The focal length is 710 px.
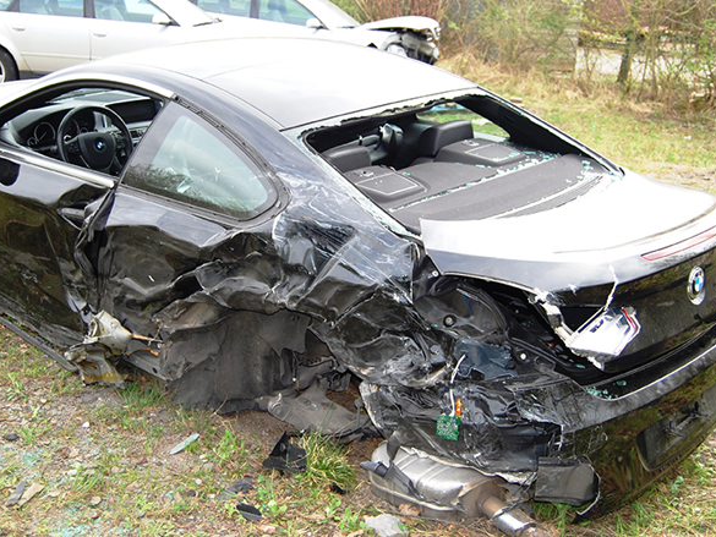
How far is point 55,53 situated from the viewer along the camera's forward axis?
8.37 m

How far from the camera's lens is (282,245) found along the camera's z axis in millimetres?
2460

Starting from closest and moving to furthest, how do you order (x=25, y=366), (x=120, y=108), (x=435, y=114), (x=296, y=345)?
(x=296, y=345) < (x=25, y=366) < (x=120, y=108) < (x=435, y=114)

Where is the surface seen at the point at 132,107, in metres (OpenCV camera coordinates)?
(-1.34, -0.96, 4.20)

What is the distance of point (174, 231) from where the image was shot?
2.68 metres

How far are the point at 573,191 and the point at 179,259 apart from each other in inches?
62.4

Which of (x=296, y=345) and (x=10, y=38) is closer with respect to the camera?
(x=296, y=345)

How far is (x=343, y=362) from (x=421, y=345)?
0.29 metres

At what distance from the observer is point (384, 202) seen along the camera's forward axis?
8.71 ft

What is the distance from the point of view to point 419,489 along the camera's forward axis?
8.12ft

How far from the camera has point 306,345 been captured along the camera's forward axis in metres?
2.91

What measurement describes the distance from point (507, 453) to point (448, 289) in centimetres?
56

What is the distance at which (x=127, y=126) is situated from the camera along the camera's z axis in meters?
4.04

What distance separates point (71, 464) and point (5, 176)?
1.40m

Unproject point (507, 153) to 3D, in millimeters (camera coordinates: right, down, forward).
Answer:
(673, -519, 3241)

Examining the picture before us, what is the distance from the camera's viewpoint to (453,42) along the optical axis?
38.6 ft

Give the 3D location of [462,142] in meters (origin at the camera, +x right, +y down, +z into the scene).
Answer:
(0.49, -0.60, 3.39)

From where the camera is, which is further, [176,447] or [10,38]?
[10,38]

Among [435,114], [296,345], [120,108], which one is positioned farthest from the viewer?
[435,114]

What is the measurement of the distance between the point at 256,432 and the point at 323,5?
7.03m

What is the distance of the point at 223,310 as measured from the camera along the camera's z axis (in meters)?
2.75

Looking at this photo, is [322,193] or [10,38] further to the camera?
[10,38]

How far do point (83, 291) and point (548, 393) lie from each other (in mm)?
2054
